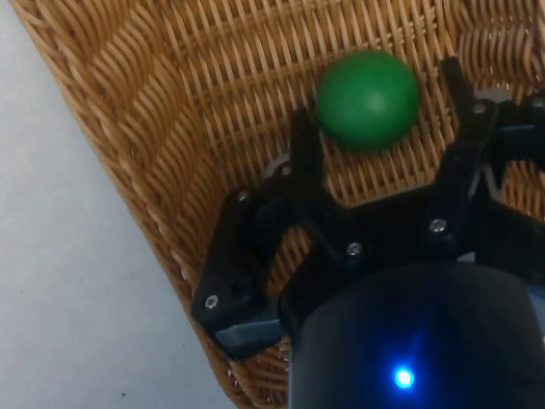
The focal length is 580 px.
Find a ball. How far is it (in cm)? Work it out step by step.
Pixel: (368, 102)
Edge pixels: (316, 102), (419, 102)
Size in pixels = 419 - 316 = 103 px
Physical size ~ 4.4 cm
Depth = focal length * physical size / size in pixels = 580 * 4.4 / 103 = 24.8 cm
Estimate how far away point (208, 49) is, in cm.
26.7
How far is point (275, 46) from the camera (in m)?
0.268
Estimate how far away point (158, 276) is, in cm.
34.3
